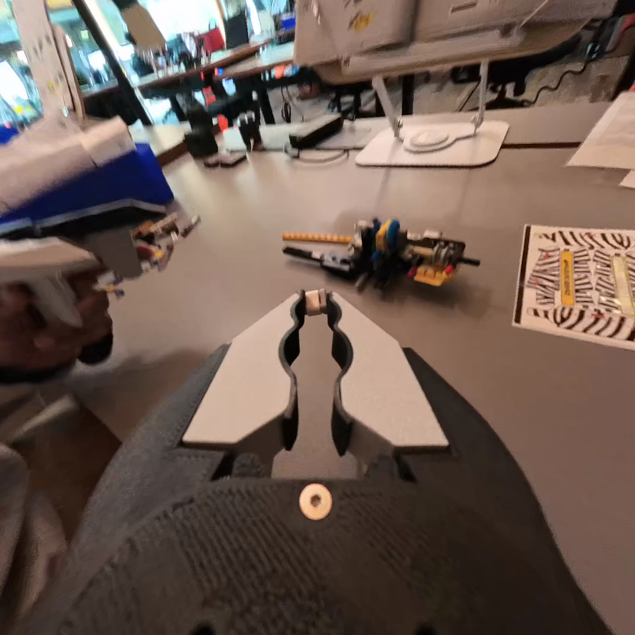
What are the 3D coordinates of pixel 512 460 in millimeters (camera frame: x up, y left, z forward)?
(-33, -44, 61)

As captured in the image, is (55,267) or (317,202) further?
(317,202)

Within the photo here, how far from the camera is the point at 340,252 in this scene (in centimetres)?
33.2

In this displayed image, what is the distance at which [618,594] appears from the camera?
12.2 centimetres

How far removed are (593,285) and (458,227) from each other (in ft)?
0.447

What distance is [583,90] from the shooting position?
2.176 metres

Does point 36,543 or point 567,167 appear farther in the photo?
point 567,167

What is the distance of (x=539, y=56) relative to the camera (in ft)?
5.002

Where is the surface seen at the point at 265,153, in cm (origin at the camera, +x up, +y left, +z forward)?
(39.0, 12.3, 63.3)

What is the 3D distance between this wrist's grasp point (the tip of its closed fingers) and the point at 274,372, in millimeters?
77

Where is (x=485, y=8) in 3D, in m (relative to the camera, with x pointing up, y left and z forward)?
(0.322, -0.175, 0.278)

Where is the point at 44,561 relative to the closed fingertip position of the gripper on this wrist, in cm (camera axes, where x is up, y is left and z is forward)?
(-17.2, 17.6, 1.9)

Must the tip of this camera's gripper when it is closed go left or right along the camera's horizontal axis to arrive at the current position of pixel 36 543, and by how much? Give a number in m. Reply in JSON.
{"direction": "left", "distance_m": 0.186}

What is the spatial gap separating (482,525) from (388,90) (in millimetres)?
4296

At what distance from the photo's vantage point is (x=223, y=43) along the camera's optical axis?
421.2 cm

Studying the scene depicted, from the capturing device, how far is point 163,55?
7.041 ft

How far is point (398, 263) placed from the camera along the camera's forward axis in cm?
26.9

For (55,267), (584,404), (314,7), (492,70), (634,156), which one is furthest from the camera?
(492,70)

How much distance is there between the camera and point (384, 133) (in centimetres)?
54.4

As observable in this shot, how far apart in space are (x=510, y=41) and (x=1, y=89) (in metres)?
6.885

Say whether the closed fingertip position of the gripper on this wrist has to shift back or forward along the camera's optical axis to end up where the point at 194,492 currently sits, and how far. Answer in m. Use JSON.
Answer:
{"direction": "back", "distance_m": 0.102}

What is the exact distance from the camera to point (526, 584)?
41mm

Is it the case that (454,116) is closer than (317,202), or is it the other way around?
(317,202)

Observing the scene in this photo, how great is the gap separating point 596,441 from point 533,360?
0.057 meters

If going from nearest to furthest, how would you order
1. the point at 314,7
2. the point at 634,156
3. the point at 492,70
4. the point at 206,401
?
the point at 206,401 < the point at 634,156 < the point at 314,7 < the point at 492,70

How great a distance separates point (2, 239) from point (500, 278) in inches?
16.09

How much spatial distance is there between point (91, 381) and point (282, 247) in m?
0.264
